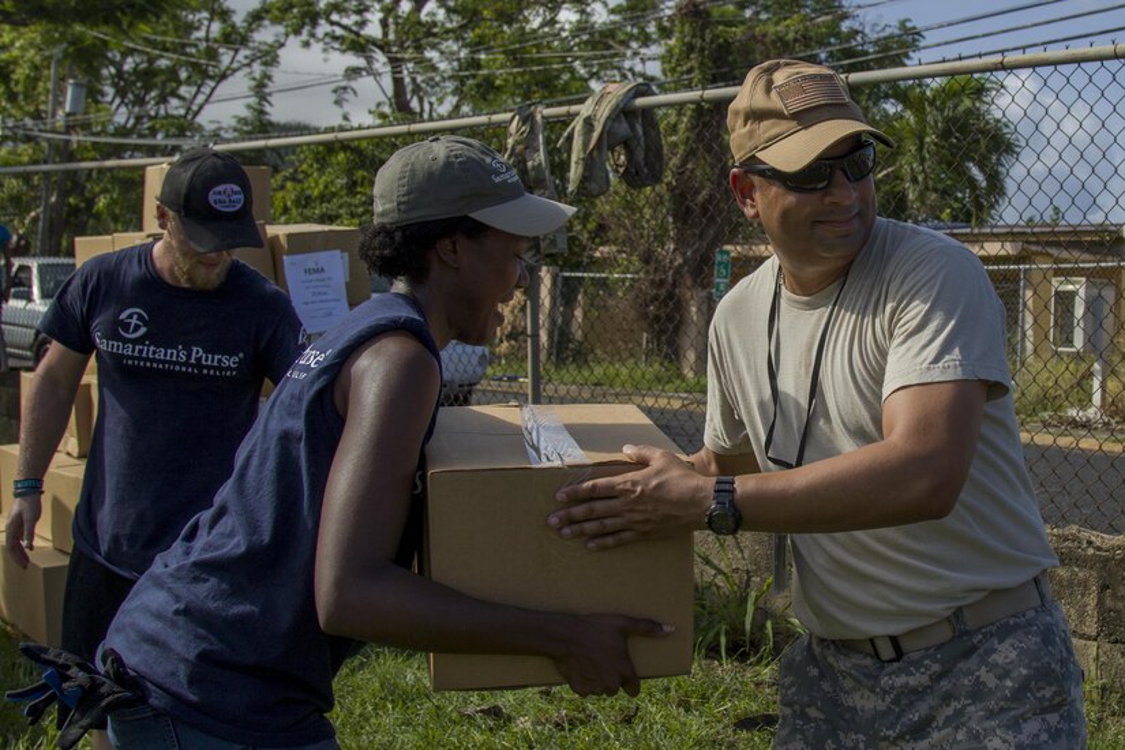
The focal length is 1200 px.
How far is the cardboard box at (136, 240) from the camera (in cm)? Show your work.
Edge pixels: (111, 245), (161, 232)
Actual size: about 22.8 cm
Size in pixels = sqrt((161 - 111)^2 + (245 - 232)^2) = 52 px
Depth = focal length * actual size / size in pixels = 1200 * 22.8 / 52 = 526.2 cm
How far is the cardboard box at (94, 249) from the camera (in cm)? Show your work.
Edge pixels: (73, 247), (113, 247)
Actual size: about 19.6 cm
Size in pixels = 113 - 73 = 40 px
Depth = focal length * actual size / size in pixels = 1200 * 19.6 / 40 = 588.0 cm
